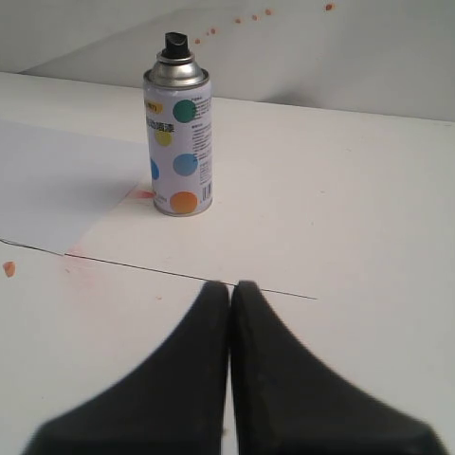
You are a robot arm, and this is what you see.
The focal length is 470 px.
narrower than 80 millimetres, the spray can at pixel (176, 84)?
yes
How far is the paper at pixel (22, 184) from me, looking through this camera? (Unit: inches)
20.0
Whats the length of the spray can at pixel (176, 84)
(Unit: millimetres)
168
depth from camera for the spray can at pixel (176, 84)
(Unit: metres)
0.389
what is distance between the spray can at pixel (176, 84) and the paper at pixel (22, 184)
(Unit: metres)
0.229
